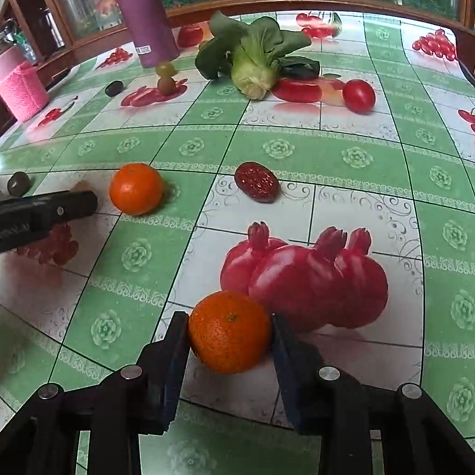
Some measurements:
real length of the red date seen at (255, 179)?
Answer:
roughly 3.0 cm
Which of these two is further from the camera: the red date seen at (255, 179), the purple bottle seen at (140, 24)?
Answer:
the purple bottle
narrower than 6 cm, the orange seen at (229, 330)?
Answer:
yes
gripper aperture needed for the red date seen at (255, 179)?
Answer:
roughly 2.0 cm
